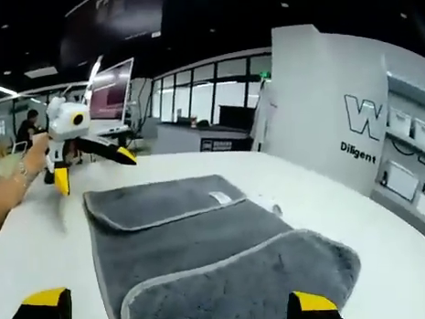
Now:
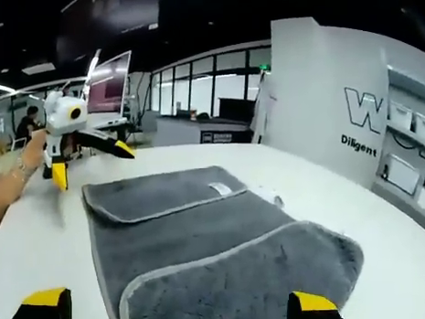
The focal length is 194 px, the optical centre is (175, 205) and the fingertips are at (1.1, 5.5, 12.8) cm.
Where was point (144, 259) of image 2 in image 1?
[146, 265]
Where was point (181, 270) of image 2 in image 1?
[181, 277]
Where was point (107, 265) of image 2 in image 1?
[108, 272]
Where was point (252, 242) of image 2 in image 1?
[252, 250]
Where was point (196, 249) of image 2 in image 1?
[196, 257]
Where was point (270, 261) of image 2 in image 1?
[268, 269]
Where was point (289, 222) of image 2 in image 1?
[287, 230]
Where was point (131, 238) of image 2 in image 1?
[133, 244]
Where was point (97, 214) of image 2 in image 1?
[98, 221]
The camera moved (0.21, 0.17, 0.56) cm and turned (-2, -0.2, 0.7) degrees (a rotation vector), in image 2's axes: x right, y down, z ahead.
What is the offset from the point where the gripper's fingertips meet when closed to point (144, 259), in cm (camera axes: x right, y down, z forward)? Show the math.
Match in image 1: (146, 265)
Lens distortion: small
Corrected for the turn = (146, 265) rotated by (2, 0.2, -0.7) degrees = (148, 258)
Shift in x = 148 − 144 = 4 px, too small to triangulate
Estimated depth ≈ 22.4 cm
Right of the camera ≈ -3.6 cm
Down from the camera ≈ 6.4 cm
Offset = (right, down, depth) − fingertips = (-3.6, 6.4, 22.4) − (1.1, 5.5, 12.8) = (-4.7, 0.9, 9.6) cm
Would the fingertips close on that exact spot? no
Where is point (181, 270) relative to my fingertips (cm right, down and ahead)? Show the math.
Match in image 1: (181, 277)
Lens distortion: small
Corrected for the turn = (181, 277) rotated by (2, 0.2, -0.7) degrees = (182, 269)
Shift in x = 182 − 181 = 1 px, too small to triangulate
Estimated depth ≈ 20.7 cm
Right of the camera ≈ 0.7 cm
Down from the camera ≈ 7.1 cm
Offset = (right, down, depth) − fingertips = (0.7, 7.1, 20.7) − (1.1, 5.5, 12.8) = (-0.4, 1.6, 7.9) cm
Would the fingertips close on that exact spot? no
